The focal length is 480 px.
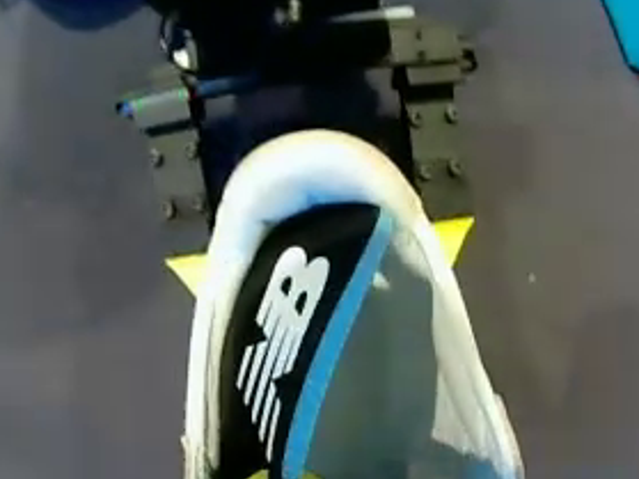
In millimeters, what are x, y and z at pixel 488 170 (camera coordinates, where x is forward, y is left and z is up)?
(231, -85, 36)

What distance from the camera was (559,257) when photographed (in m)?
0.223

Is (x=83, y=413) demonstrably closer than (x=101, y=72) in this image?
Yes

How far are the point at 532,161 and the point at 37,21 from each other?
1.040 feet

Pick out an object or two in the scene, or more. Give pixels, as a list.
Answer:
- insole [287, 328]

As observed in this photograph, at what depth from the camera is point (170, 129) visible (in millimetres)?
171

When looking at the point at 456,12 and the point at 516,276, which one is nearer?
the point at 516,276

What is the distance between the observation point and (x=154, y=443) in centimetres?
21.8

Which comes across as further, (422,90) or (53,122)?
(53,122)

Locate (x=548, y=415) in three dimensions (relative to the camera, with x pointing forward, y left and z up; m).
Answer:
(0.212, -0.117, -0.085)

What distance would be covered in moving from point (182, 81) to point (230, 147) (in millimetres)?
74

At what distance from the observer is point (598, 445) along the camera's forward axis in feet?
0.680

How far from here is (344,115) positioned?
0.239m

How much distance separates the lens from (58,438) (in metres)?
0.221

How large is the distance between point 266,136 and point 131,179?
0.245ft

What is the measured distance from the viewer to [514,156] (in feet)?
0.761

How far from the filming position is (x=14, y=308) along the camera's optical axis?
233mm

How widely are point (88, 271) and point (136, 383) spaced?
6.5 centimetres
